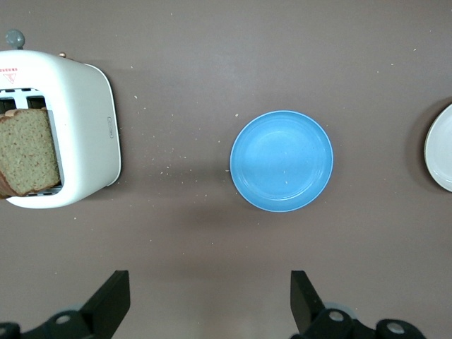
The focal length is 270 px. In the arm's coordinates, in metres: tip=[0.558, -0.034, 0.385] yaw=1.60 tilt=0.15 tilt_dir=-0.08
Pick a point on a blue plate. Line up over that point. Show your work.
Blue plate: at (281, 155)
Going straight down, the gripper lands at: (226, 156)
Offset right in the image: about 0.109 m
Offset up in the image: about 0.003 m
Image right, in the arm's axes = (cos(yaw), sin(yaw)) = (cos(1.60), sin(1.60)) = (-0.029, 1.000)
Image up, in the arm's axes = (-sin(yaw), cos(yaw)) = (-1.000, -0.029)
Move = offset right * image right + offset up * image up = 0.109 * (-0.029, 1.000) + 0.003 * (-1.000, -0.029) = (-0.006, 0.109) m
Goal = tip + move = (0.558, -0.034) + (-0.006, 0.109) = (0.552, 0.075) m
Length of the move = sqrt((-0.006)^2 + 0.109^2) = 0.109 m
Lined up before moving (within 0.02 m)? 0.109 >= 0.02, so no
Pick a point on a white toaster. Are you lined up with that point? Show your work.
White toaster: at (37, 79)
Going straight down, the gripper lands at: (226, 156)
Offset right in the image: about -0.245 m
Offset up in the image: about 0.138 m
Image right, in the arm's axes = (cos(yaw), sin(yaw)) = (cos(1.60), sin(1.60)) = (-0.029, 1.000)
Image up, in the arm's axes = (-sin(yaw), cos(yaw)) = (-1.000, -0.029)
Move = offset right * image right + offset up * image up = -0.245 * (-0.029, 1.000) + 0.138 * (-1.000, -0.029) = (-0.131, -0.249) m
Goal = tip + move = (0.558, -0.034) + (-0.131, -0.249) = (0.427, -0.283) m
Length of the move = sqrt((-0.131)^2 + (-0.249)^2) = 0.281 m
Lined up (within 0.02 m)? 0.281 >= 0.02, so no
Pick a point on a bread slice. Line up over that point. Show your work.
Bread slice: at (29, 165)
Going straight down, the gripper lands at: (226, 156)
Offset right in the image: about -0.250 m
Offset up in the image: about 0.028 m (measured parallel to the ground, though from here the point appears below the landing spot)
Image right, in the arm's axes = (cos(yaw), sin(yaw)) = (cos(1.60), sin(1.60)) = (-0.029, 1.000)
Image up, in the arm's axes = (-sin(yaw), cos(yaw)) = (-1.000, -0.029)
Move = offset right * image right + offset up * image up = -0.250 * (-0.029, 1.000) + 0.028 * (-1.000, -0.029) = (-0.021, -0.251) m
Goal = tip + move = (0.558, -0.034) + (-0.021, -0.251) = (0.537, -0.285) m
Length of the move = sqrt((-0.021)^2 + (-0.251)^2) = 0.252 m
Lined up before moving (within 0.02 m)? 0.252 >= 0.02, so no
